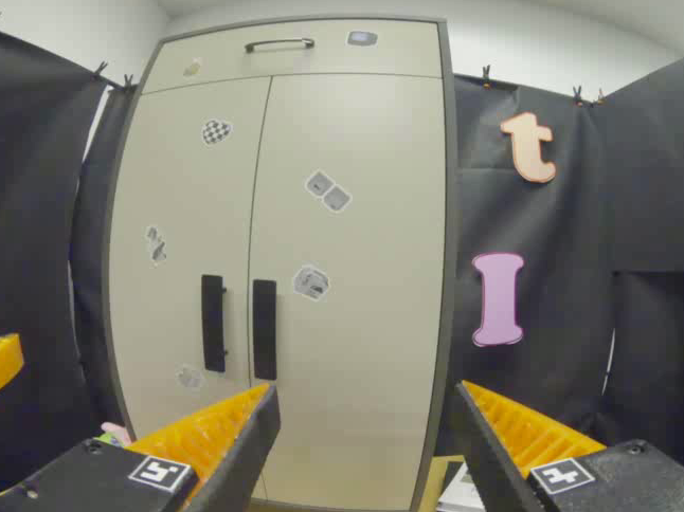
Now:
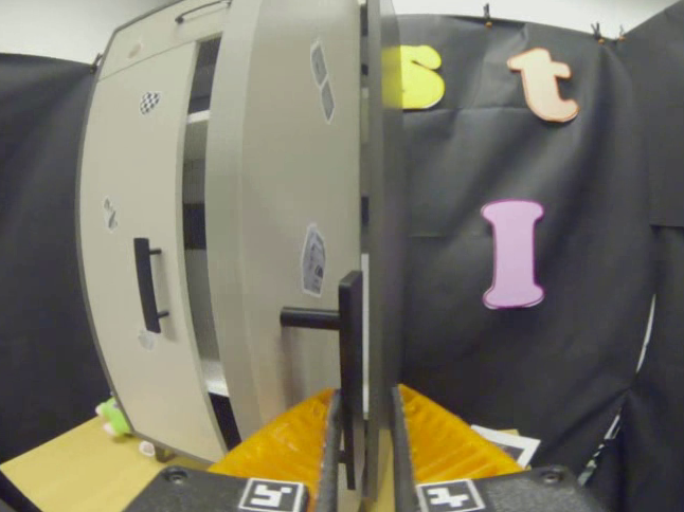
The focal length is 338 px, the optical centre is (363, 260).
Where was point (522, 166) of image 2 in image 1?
[506, 222]
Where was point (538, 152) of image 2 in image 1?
[520, 210]
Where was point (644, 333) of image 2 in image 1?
[606, 363]
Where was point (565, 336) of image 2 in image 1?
[540, 368]
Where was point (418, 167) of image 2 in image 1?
hidden
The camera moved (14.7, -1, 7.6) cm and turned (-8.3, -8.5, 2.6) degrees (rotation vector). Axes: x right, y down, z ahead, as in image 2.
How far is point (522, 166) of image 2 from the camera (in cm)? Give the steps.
In image 1: (506, 222)
Lens distortion: too large to triangulate
Depth by eye ≈ 77.1 cm
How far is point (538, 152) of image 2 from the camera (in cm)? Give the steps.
In image 1: (520, 210)
Lens distortion: too large to triangulate
Depth by eye ≈ 76.2 cm
